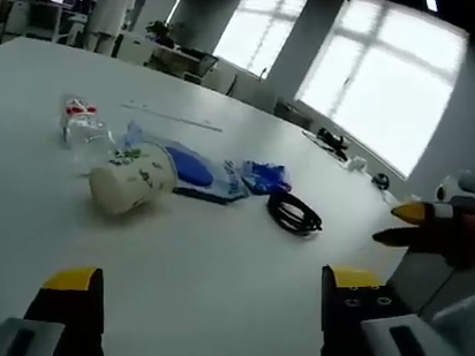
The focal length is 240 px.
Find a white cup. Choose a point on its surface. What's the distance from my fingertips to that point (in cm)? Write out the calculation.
Where the fingertips would meet: pixel (207, 256), depth ≈ 12.4 cm
White cup: pixel (142, 172), depth ≈ 24.2 cm
Ahead = object depth − fingertip depth = 24.2 − 12.4 = 11.8 cm
Right of the fingertips ≈ -6.9 cm
Down from the fingertips ≈ -4.1 cm
Straight-line distance = √(ahead² + right² + down²) = √(11.8² + (-6.9)² + (-4.1)²) = 14.3 cm
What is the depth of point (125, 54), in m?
2.880
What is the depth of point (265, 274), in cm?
27.0
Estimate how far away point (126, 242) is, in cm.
22.2
